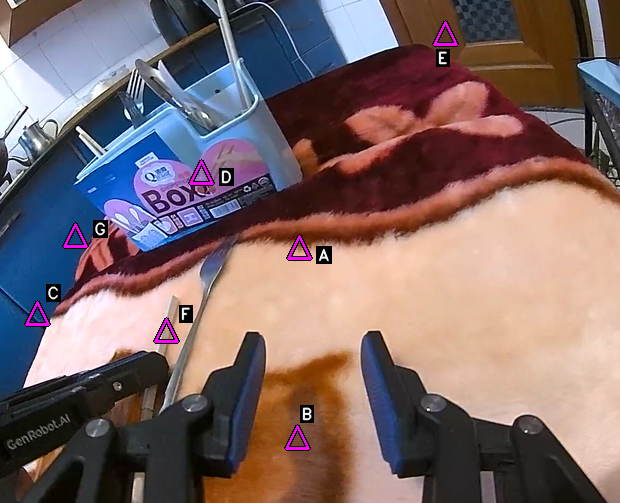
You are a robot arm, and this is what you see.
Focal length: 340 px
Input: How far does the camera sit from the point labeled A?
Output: Looks like 208 millimeters.
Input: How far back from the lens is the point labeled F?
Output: Close to 211 millimeters.
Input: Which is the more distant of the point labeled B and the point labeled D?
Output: The point labeled D sits farther back.
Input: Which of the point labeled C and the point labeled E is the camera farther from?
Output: I think the point labeled E.
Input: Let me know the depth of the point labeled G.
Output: 682 millimeters from the camera.
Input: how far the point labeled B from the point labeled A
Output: Just about 116 millimeters.
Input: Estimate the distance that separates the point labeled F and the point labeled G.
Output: It comes to 681 millimeters.
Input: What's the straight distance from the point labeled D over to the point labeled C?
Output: 717 millimeters or so.
